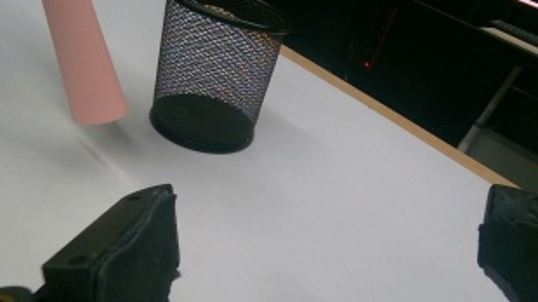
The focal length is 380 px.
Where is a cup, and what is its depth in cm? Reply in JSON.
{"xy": [217, 66], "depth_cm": 24.5}
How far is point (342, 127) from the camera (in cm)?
40.0
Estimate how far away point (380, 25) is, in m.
1.836
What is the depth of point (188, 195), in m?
0.237
